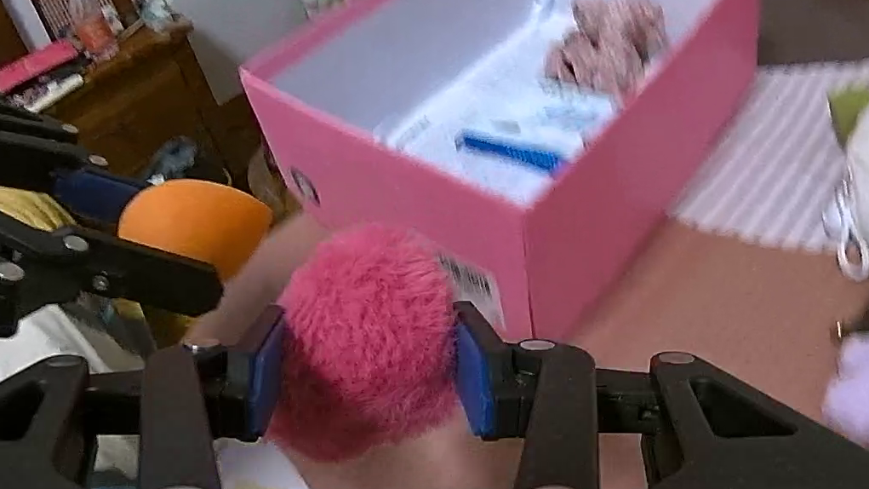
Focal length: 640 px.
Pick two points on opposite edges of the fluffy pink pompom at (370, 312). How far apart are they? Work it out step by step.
Actual size ≈ 5.5 cm
Edge pixels: (358, 455), (378, 226)
Size in the image = √((378 - 358)² + (455 - 226)²) = 230 px
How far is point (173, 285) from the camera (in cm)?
18.1
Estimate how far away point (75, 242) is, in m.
0.16
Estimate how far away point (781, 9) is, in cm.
45.5
